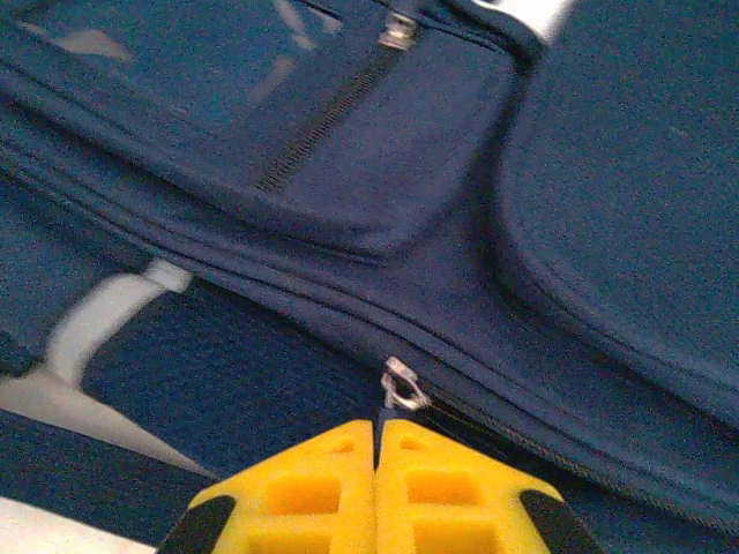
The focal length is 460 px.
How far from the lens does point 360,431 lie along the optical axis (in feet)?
0.278

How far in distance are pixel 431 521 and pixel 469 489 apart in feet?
0.046

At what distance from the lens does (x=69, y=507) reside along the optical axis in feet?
0.385

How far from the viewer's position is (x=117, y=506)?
11.8 cm

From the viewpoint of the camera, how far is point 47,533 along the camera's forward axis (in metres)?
0.141

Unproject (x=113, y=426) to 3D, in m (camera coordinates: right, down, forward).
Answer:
(-0.080, 0.047, 0.140)

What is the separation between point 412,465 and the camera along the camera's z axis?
7.2cm

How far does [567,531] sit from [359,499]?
27 millimetres

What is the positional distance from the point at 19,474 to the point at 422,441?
0.110 meters

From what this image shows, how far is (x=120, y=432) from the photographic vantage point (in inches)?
5.51

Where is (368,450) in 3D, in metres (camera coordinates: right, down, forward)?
(0.000, 0.030, 0.077)

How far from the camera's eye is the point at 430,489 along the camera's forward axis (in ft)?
0.237

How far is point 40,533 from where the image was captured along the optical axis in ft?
0.461

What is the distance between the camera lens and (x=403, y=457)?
7.4 cm

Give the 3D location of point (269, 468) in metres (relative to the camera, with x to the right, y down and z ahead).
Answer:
(-0.016, 0.030, 0.072)
